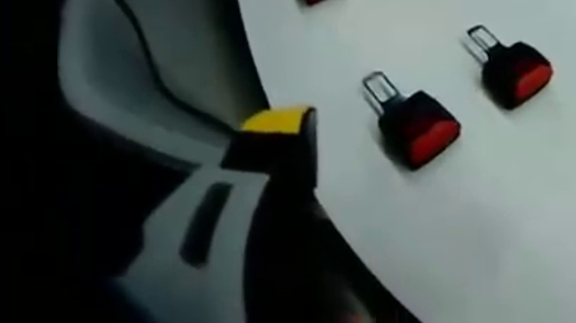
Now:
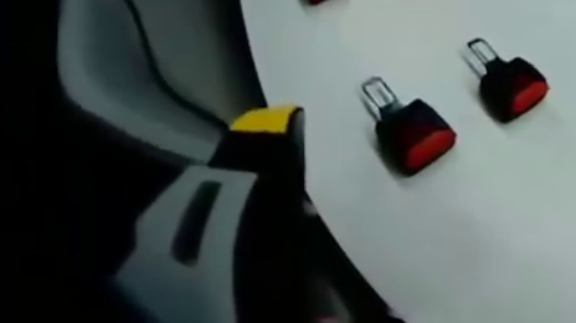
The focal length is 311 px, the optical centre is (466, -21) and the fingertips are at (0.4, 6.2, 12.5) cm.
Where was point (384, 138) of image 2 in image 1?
[387, 132]
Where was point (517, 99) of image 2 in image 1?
[521, 84]
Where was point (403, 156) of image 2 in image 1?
[407, 149]
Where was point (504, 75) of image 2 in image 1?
[507, 61]
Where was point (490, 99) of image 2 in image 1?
[493, 86]
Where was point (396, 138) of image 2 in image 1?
[399, 132]
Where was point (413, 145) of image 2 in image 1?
[417, 137]
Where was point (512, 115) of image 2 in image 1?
[516, 101]
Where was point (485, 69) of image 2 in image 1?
[487, 56]
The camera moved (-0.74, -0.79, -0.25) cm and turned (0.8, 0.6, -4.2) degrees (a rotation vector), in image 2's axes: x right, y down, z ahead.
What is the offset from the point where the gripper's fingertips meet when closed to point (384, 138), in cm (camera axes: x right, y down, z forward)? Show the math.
Same point in image 1: (387, 132)
Lens distortion: significant, but it mostly cancels in the depth
With the camera's turn undone = (387, 132) rotated by (-0.8, -0.6, 4.2) degrees = (372, 131)
Shift in x = 372 - 384 = -12 px
Pixels from centre = 372 - 466 = -94 px
Depth = (focal length * move right - pixels from centre * move ahead) / shift = (311 * (-0.74) - (-94) * (-0.25)) / (-12) = (-230.14 - 23.5) / (-12) = -253.64 / (-12) = 21.1 cm
Right of the camera ~ -6.4 cm
Down from the camera ~ 12.2 cm
Offset = (right, down, depth) - fingertips = (-6.4, 12.2, 21.1) - (0.4, 6.2, 12.5) = (-6.8, 6.0, 8.6) cm
If I closed now, would that point be between the fingertips? no
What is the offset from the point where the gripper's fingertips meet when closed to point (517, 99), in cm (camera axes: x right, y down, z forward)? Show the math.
Same point in image 1: (521, 84)
Lens distortion: small
With the camera's turn undone = (521, 84) rotated by (-0.8, -0.6, 4.2) degrees = (510, 92)
Shift in x = 510 - 517 = -7 px, too small to triangulate
Estimated depth ~ 24.0 cm
Right of the camera ~ 4.2 cm
Down from the camera ~ 9.8 cm
Offset = (right, down, depth) - fingertips = (4.2, 9.8, 24.0) - (0.4, 6.2, 12.5) = (3.8, 3.6, 11.5) cm
If I closed now, would that point be between the fingertips? no
